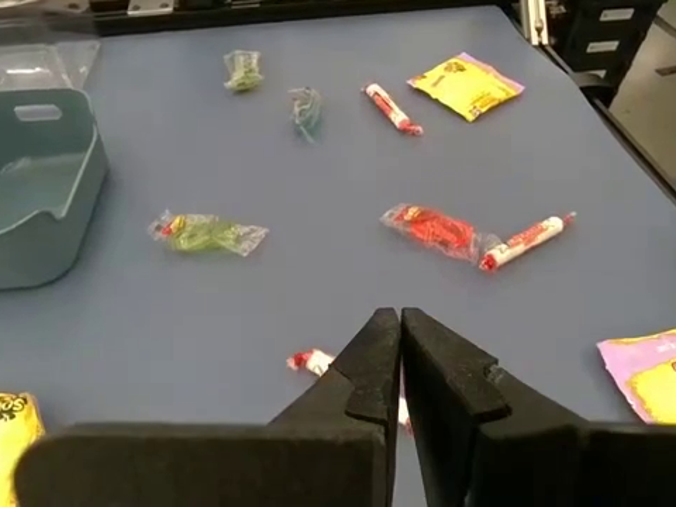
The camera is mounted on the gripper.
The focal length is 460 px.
<question>Which is closer: the point at (x=434, y=99), the point at (x=473, y=297)? Format: JSON</question>
<answer>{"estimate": "point at (x=473, y=297)"}</answer>
<question>Is the separation between the point at (x=465, y=486) and the camera under 5 cm? Format: JSON</question>
<answer>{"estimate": false}</answer>
<question>closer to camera: the point at (x=11, y=420) or the point at (x=352, y=48)? Format: JSON</question>
<answer>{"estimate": "point at (x=11, y=420)"}</answer>
<question>Is the gap between the camera and the point at (x=44, y=362) smaller than 20 cm? Format: JSON</question>
<answer>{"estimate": false}</answer>
<question>What depth does the camera see the point at (x=217, y=165) at in centimeters? Format: JSON</question>
<answer>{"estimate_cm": 37.6}</answer>
